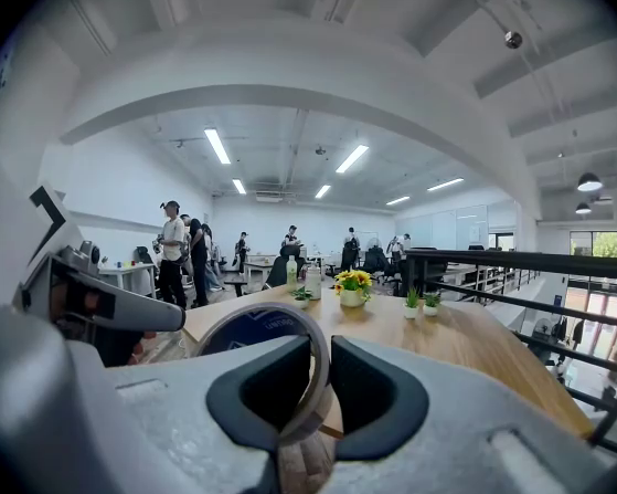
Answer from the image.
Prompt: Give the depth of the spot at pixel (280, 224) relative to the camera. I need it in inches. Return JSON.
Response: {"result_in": 219.7}

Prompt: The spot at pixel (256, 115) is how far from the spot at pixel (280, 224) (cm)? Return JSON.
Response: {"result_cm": 343.4}

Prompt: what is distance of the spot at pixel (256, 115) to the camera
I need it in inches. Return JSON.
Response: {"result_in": 100.0}

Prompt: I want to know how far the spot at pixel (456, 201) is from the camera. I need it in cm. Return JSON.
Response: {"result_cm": 389.5}

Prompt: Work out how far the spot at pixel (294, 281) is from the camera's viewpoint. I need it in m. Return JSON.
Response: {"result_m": 0.978}

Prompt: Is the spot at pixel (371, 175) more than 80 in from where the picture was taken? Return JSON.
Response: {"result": true}

